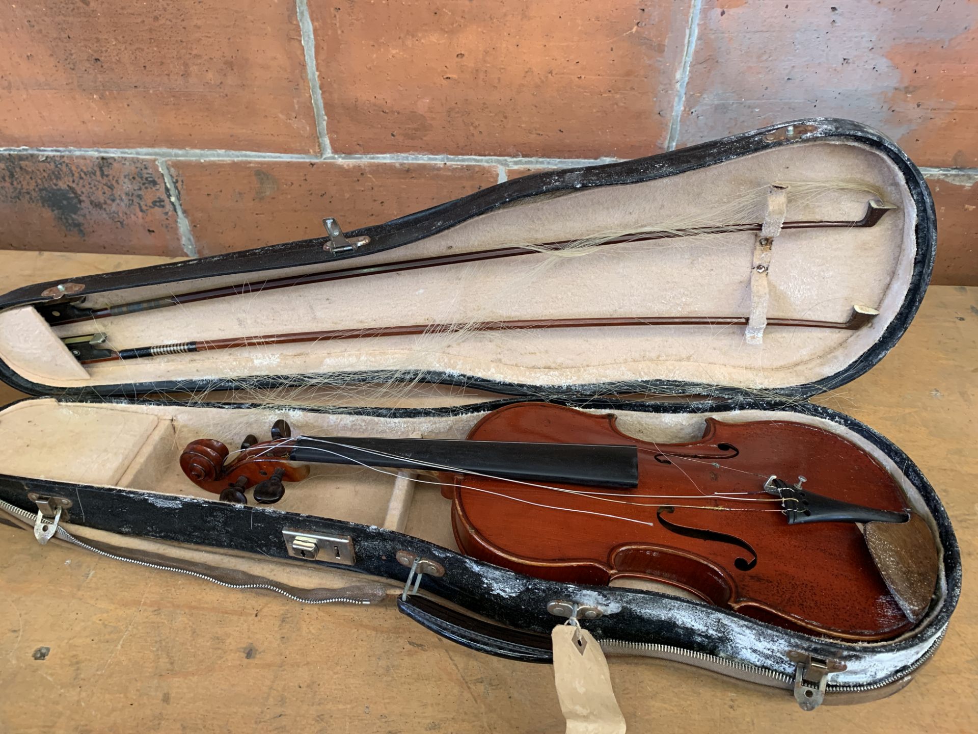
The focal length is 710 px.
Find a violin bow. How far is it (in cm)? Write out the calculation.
Pixel: (413, 264)
Edges: (43, 311), (894, 206)
Apparent span = √((894 − 43)² + (311 − 206)²) = 857 px
Actual span ≈ 74.7 cm
Distance from the camera = focal length × actual span ÷ apparent span = 710 × 74.7 ÷ 857 = 61.9 cm
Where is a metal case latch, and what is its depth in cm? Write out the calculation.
Pixel: (320, 547)
Edges: (281, 535), (355, 555)
Apparent span = √((355 − 281)² + (555 − 535)²) = 77 px
Actual span ≈ 5.6 cm
Distance from the camera = focal length × actual span ÷ apparent span = 710 × 5.6 ÷ 77 = 51.6 cm
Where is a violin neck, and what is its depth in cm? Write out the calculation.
Pixel: (482, 459)
Edges: (292, 450), (637, 468)
Apparent span = √((637 − 292)² + (468 − 450)²) = 345 px
Actual span ≈ 26.8 cm
Distance from the camera = focal length × actual span ÷ apparent span = 710 × 26.8 ÷ 345 = 55.2 cm
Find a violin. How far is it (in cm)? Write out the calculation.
Pixel: (649, 509)
Edges: (192, 444), (937, 562)
Apparent span = √((937 − 192)² + (562 − 444)²) = 754 px
Actual span ≈ 56.3 cm
Distance from the camera = focal length × actual span ÷ apparent span = 710 × 56.3 ÷ 754 = 53.0 cm
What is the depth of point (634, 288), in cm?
62.7
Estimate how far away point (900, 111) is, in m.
0.701
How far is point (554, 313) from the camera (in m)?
0.647
